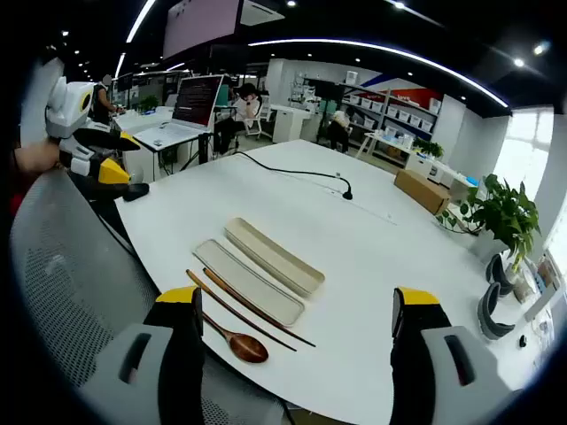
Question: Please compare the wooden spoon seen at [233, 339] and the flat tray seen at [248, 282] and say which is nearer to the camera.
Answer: wooden spoon

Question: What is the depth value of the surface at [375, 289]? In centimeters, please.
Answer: 33.7

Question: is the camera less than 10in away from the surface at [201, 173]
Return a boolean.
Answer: False

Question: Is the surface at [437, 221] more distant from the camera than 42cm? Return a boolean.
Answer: True

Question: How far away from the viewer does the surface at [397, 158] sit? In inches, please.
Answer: 171.4

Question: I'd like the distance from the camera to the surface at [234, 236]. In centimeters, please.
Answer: 38.0

